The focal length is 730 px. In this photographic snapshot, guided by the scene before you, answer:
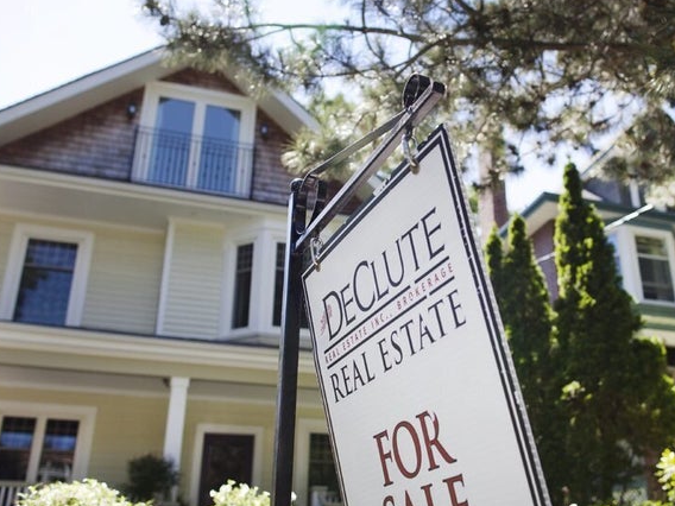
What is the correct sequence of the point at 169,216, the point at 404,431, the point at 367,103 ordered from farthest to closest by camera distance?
the point at 169,216
the point at 367,103
the point at 404,431

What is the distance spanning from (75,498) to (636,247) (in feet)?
50.3

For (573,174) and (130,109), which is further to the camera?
(130,109)

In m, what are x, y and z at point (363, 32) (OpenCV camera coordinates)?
(0.23, -2.00, 6.56)

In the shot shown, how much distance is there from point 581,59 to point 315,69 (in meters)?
2.54

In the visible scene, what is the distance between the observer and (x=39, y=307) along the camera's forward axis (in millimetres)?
13187

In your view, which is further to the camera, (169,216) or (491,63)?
(169,216)

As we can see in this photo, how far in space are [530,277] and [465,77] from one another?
263 inches

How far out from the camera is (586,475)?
1046 cm

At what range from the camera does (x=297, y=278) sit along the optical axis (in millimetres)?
2493

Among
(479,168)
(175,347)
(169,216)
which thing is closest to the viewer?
(479,168)

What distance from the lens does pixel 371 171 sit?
2.25m

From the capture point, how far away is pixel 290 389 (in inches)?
93.5

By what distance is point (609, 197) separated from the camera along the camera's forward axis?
778 inches

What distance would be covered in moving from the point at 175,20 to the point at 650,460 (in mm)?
9007

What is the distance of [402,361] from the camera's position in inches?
70.4

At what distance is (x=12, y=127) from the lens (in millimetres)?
13446

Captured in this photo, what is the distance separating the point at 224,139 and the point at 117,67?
7.88 feet

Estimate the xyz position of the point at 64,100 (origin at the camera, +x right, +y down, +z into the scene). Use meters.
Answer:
(-4.95, -2.80, 13.73)

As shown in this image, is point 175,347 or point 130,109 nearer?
point 175,347

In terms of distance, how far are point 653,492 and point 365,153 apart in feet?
24.0

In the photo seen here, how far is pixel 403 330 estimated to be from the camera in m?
1.79

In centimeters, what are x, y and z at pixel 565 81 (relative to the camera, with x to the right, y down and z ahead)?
(223, -169, 697)
